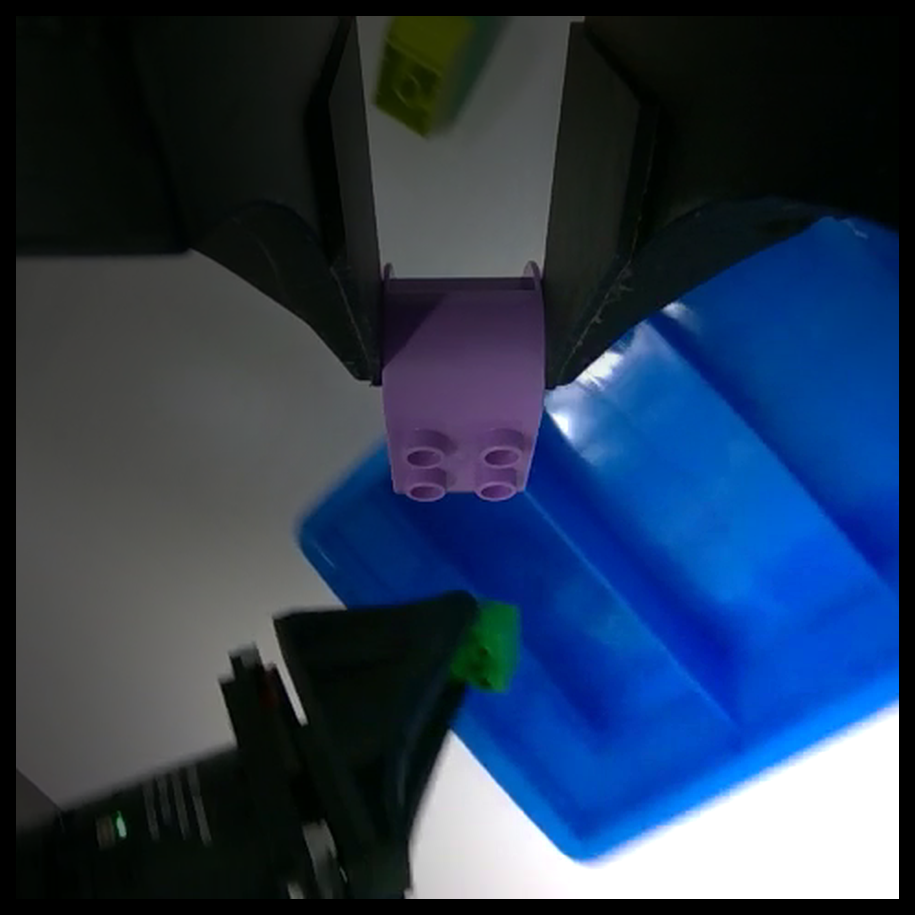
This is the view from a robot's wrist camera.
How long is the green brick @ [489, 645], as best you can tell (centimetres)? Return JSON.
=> {"value_cm": 3.4}
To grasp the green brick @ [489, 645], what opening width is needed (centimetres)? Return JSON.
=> {"value_cm": 2.1}
